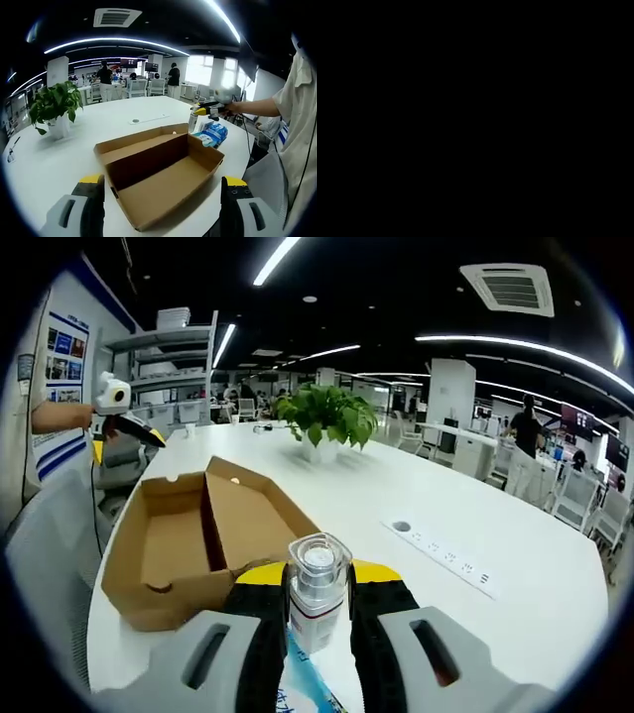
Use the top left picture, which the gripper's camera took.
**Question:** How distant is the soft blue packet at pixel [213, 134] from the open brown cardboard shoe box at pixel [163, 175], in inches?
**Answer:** Somewhere around 13.0 inches.

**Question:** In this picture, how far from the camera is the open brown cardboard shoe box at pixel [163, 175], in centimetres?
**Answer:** The camera is 29.4 centimetres from the open brown cardboard shoe box at pixel [163, 175].

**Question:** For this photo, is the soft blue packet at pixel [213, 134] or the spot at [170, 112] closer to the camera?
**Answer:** Should be the soft blue packet at pixel [213, 134].

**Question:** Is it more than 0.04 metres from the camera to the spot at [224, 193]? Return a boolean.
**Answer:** true

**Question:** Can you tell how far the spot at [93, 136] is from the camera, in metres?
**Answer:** The depth is 0.423 metres.

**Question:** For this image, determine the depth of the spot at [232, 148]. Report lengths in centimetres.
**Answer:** Its depth is about 44.5 centimetres.

